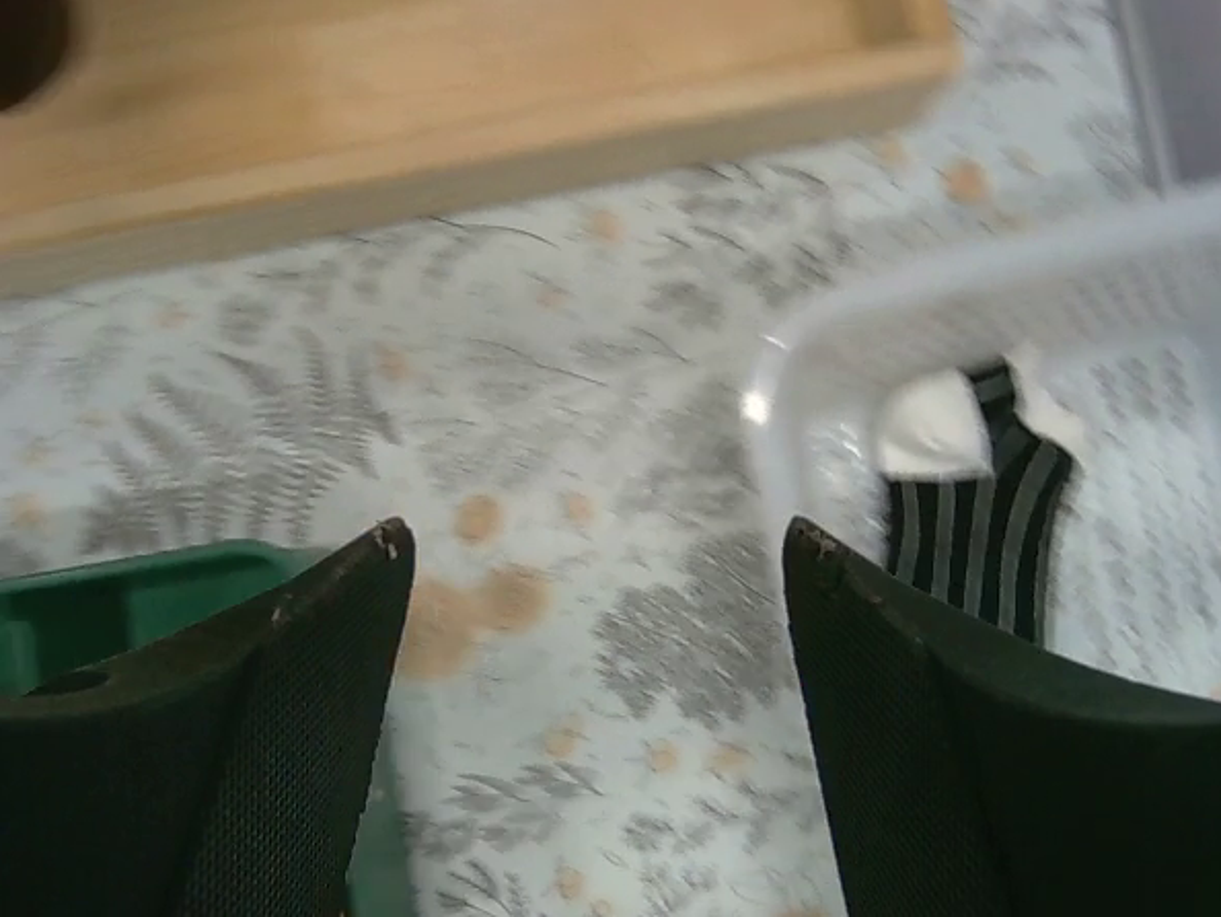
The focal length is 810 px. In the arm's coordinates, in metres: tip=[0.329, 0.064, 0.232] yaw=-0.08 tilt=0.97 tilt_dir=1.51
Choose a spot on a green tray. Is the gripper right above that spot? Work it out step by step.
Green tray: at (7, 650)
Where the gripper would land: (615, 524)
Error right in the picture ≈ -0.276 m
Error up in the picture ≈ -0.058 m
Picture right, in the arm's axes = (cos(yaw), sin(yaw)) = (cos(-0.08), sin(-0.08)) = (0.997, -0.080)
Picture up, in the arm's axes = (-sin(yaw), cos(yaw)) = (0.080, 0.997)
Move = error right × picture right + error up × picture up = -0.276 × (0.997, -0.080) + (-0.058) × (0.080, 0.997) = (-0.280, -0.036) m
Target = tip + move = (0.329, 0.064) + (-0.280, -0.036) = (0.049, 0.028) m
Length of the move = √((-0.280)² + (-0.036)²) = 0.282 m
Lined up (within 0.02 m)? 0.282 ≥ 0.02, so no
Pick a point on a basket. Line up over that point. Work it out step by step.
Basket: at (1139, 301)
Where the gripper would land: (615, 524)
Error right in the picture ≈ 0.206 m
Error up in the picture ≈ 0.087 m
Picture right, in the arm's axes = (cos(yaw), sin(yaw)) = (cos(-0.08), sin(-0.08)) = (0.997, -0.080)
Picture up, in the arm's axes = (-sin(yaw), cos(yaw)) = (0.080, 0.997)
Move = error right × picture right + error up × picture up = 0.206 × (0.997, -0.080) + 0.087 × (0.080, 0.997) = (0.212, 0.070) m
Target = tip + move = (0.329, 0.064) + (0.212, 0.070) = (0.541, 0.134) m
Length of the move = √(0.212² + 0.070²) = 0.223 m
Lined up before the move (within 0.02 m)? 0.223 ≥ 0.02, so no
